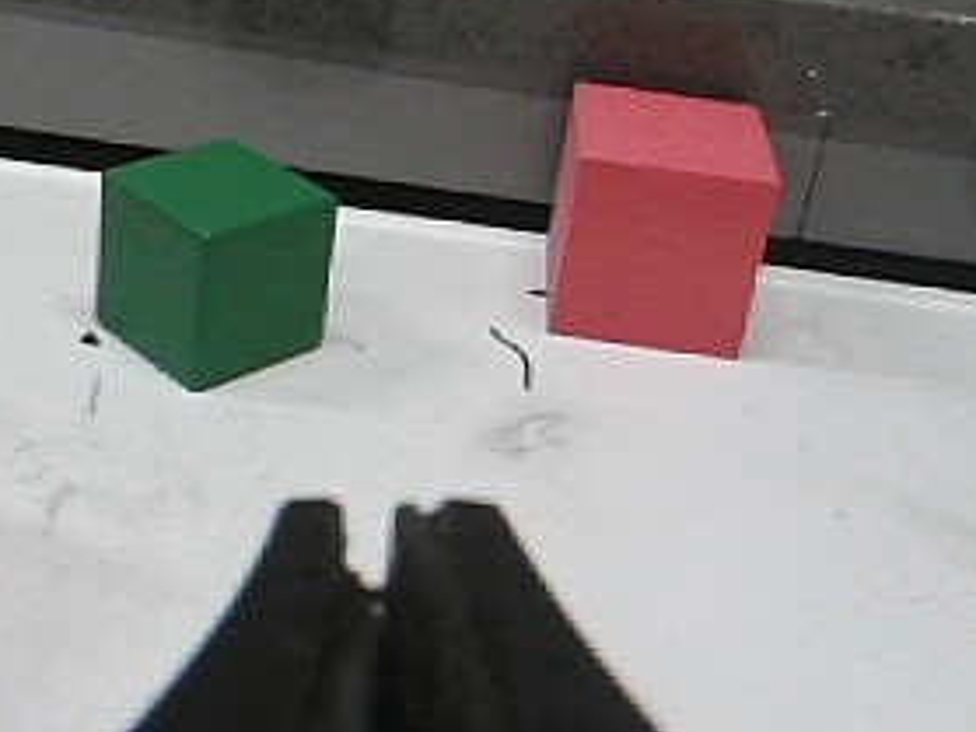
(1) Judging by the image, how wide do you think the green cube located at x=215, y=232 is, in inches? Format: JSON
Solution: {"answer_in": 2.5}
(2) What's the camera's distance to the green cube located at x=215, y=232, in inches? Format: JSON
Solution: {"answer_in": 17.8}
